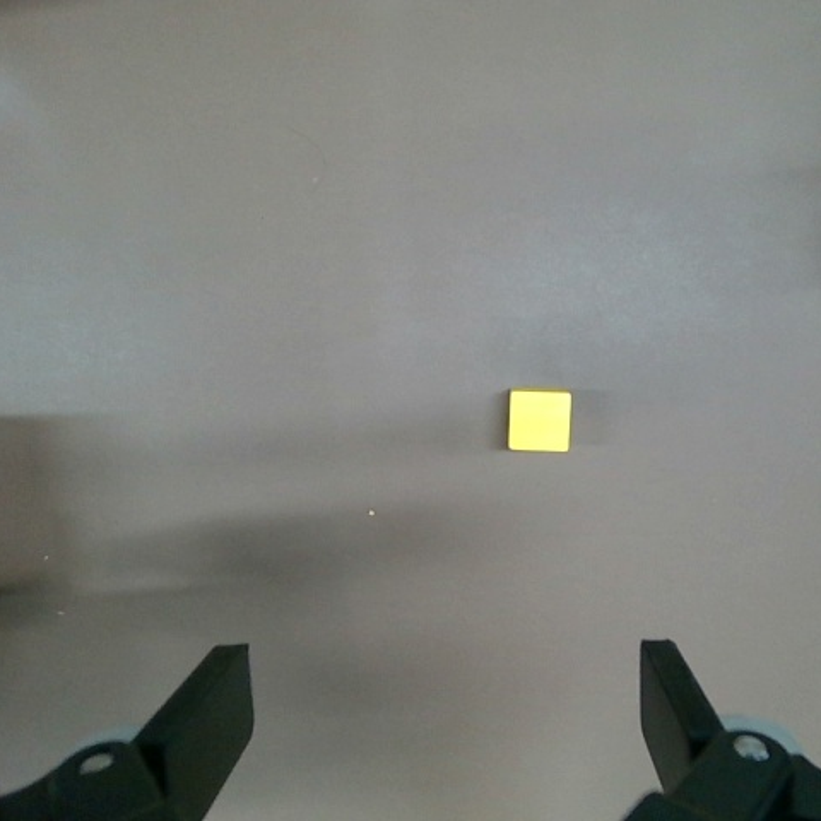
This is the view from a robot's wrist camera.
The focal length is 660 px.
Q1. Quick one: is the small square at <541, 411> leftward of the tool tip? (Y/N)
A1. N

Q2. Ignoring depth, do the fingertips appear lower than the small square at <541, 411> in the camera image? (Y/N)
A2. Y

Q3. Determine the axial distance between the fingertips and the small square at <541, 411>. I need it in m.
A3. 0.384 metres

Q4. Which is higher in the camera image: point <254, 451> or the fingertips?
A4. point <254, 451>

